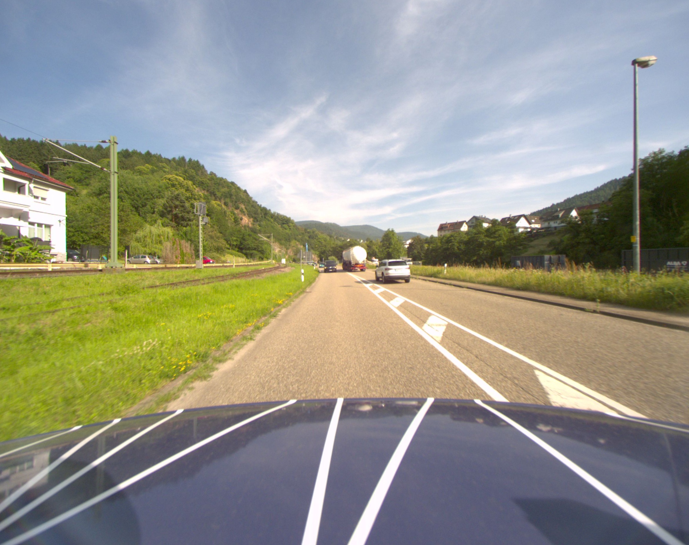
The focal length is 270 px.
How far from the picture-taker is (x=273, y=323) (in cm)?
765

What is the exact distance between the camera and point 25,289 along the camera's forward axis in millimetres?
9403

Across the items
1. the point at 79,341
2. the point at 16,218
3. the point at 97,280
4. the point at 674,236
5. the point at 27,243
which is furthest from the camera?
the point at 674,236

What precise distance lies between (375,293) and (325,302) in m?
3.30

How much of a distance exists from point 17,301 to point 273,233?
2264 inches

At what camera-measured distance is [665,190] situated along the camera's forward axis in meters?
63.8

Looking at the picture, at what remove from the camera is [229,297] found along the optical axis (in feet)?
37.2

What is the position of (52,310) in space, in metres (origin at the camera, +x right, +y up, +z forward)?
(-7.48, -0.97, 6.74)

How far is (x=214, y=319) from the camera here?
24.2ft

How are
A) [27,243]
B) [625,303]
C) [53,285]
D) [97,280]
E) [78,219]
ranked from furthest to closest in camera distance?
[78,219] > [27,243] > [97,280] > [53,285] > [625,303]

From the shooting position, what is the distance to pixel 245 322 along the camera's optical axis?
678 cm

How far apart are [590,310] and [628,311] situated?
2.66ft

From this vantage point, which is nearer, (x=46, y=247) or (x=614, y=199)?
(x=46, y=247)

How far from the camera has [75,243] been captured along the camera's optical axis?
136 feet

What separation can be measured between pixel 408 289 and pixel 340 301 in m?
5.50

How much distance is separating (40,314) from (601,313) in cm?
1397

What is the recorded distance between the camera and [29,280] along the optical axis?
11.0 m

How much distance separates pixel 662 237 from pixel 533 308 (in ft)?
265

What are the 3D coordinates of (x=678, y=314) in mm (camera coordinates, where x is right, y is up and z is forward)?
(7724, -954, 6320)

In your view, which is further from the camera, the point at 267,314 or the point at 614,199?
the point at 614,199

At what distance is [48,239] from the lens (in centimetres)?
2716

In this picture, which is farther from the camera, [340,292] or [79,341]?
[340,292]

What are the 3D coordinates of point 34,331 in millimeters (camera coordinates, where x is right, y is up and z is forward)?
(-5837, -1106, 4965)
